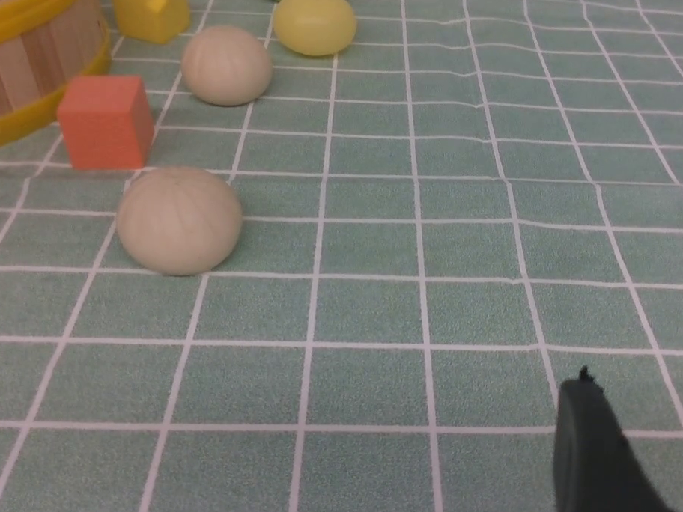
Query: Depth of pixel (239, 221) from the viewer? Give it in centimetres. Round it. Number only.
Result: 30
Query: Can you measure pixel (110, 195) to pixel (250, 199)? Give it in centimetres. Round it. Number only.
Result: 7
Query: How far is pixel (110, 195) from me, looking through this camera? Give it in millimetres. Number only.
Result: 342
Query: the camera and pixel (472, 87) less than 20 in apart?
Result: yep
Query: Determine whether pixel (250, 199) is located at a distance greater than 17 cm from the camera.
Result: yep
